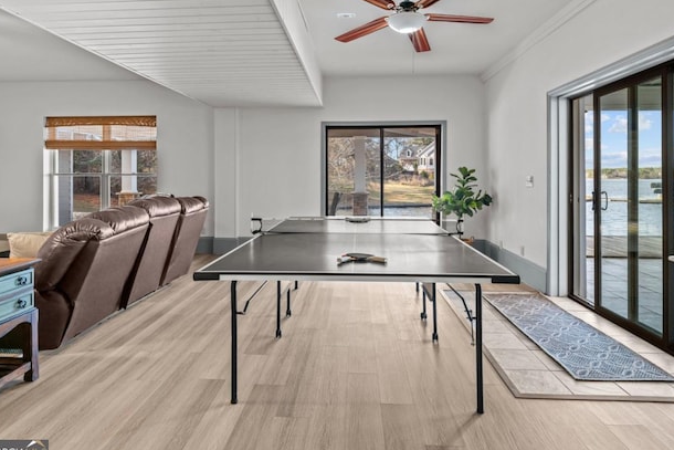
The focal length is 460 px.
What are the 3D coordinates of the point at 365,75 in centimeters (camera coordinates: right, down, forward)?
(42, -222, 687)

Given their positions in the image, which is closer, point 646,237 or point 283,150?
point 646,237

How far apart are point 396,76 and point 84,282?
540cm

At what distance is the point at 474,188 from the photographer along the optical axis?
6.91m

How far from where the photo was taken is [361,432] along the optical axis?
200 cm

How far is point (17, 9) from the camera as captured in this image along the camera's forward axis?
10.1 ft

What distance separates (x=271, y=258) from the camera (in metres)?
2.28

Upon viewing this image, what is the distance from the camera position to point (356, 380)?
2548 mm

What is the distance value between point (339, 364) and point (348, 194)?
468 cm

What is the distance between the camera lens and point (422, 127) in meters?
7.13

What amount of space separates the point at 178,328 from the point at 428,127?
505 cm

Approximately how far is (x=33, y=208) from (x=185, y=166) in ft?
8.42

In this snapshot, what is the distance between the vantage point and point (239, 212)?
7.17m

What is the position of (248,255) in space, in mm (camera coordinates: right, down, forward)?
(-454, 158, 2344)

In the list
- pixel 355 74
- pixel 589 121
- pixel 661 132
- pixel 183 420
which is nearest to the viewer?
pixel 183 420

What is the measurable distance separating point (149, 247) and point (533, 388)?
119 inches

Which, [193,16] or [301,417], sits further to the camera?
[193,16]

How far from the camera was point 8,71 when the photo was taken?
6680mm

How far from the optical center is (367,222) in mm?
4352

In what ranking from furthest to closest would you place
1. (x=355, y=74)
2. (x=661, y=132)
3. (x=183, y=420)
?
(x=355, y=74) → (x=661, y=132) → (x=183, y=420)

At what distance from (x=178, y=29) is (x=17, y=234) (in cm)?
185

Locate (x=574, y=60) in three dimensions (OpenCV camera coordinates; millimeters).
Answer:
(2064, -1434, 4048)
